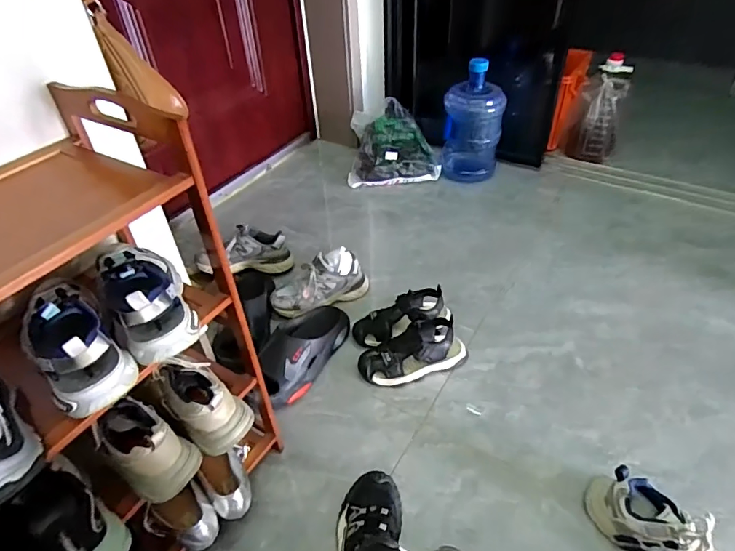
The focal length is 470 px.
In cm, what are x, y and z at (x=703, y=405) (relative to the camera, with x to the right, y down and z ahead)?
(65.9, 25.5, 92.7)

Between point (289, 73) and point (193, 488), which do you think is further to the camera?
point (289, 73)

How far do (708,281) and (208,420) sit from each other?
122.9cm

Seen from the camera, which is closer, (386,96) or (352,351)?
(352,351)

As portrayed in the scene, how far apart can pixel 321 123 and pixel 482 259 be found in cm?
81.4

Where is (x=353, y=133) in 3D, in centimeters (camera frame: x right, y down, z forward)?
(-5.3, -53.0, 176.2)

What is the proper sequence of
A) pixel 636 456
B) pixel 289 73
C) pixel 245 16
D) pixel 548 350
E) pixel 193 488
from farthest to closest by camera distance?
pixel 289 73 → pixel 245 16 → pixel 548 350 → pixel 636 456 → pixel 193 488

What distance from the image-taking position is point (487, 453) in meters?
0.890

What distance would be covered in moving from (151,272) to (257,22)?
1.172 meters

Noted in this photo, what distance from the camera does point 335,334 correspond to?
3.469 feet

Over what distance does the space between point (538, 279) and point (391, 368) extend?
0.521 m

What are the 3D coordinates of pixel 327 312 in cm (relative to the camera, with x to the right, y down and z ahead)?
(-9.4, 8.6, 110.5)

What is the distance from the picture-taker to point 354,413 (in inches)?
37.99

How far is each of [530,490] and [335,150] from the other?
139.2cm

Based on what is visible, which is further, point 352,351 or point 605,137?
point 605,137

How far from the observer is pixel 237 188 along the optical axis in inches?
63.89

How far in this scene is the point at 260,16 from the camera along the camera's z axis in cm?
145.9

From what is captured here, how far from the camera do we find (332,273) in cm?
113.3

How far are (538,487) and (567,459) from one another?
7.5cm

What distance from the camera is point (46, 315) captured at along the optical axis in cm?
50.8

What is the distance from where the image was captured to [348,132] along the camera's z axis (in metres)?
1.815

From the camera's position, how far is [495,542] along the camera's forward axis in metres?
0.775

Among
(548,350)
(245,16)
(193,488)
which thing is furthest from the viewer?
(245,16)
